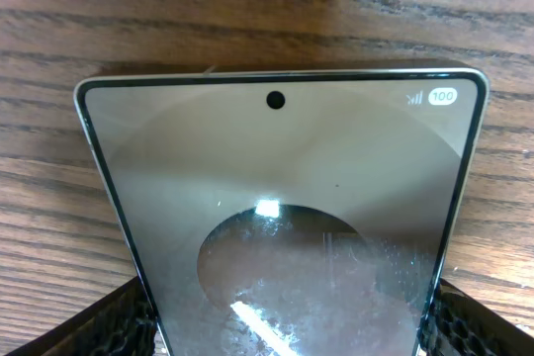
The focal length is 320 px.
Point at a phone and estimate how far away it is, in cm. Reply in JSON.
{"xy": [284, 173], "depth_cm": 7.4}
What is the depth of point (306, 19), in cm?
6.2
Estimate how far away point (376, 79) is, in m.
0.064
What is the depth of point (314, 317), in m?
0.096
